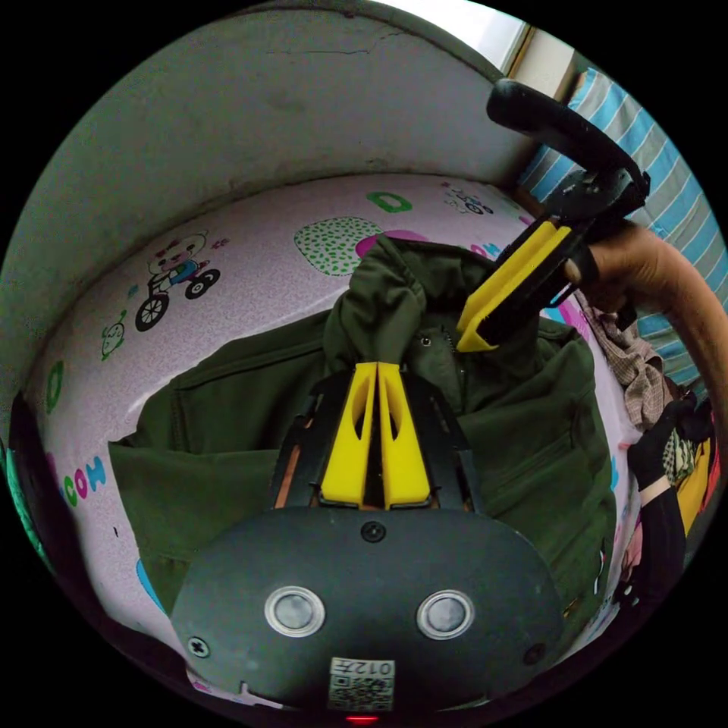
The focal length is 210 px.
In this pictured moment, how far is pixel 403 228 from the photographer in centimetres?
32.1

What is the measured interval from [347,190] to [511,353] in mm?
442

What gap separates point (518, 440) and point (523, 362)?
0.258 ft

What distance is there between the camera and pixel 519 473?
14.7 centimetres

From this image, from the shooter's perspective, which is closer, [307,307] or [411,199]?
[307,307]

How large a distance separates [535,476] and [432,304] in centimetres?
21.0

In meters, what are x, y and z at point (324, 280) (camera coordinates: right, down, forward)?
(-0.053, -0.110, 0.243)

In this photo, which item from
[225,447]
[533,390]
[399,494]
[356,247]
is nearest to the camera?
[399,494]

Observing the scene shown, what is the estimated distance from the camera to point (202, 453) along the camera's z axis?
0.416 ft

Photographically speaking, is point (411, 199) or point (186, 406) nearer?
point (186, 406)

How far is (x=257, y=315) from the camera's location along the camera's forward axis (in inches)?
8.24

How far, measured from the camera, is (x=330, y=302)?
9.08 inches

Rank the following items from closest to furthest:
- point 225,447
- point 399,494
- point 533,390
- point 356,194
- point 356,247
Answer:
point 399,494, point 225,447, point 533,390, point 356,247, point 356,194

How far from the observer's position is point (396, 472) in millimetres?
68

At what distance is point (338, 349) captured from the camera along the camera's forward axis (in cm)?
17.2

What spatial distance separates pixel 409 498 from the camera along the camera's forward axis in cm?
6.0

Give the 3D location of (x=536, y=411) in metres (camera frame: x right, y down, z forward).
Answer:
(0.160, 0.038, 0.162)

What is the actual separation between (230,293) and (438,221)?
40.3cm

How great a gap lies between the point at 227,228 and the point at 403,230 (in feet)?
0.977

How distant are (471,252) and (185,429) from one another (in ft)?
1.094

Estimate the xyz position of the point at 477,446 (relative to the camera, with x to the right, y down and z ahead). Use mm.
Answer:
(86, 59, 147)

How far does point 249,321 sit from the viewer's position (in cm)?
20.5

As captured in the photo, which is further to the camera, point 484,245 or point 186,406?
point 484,245
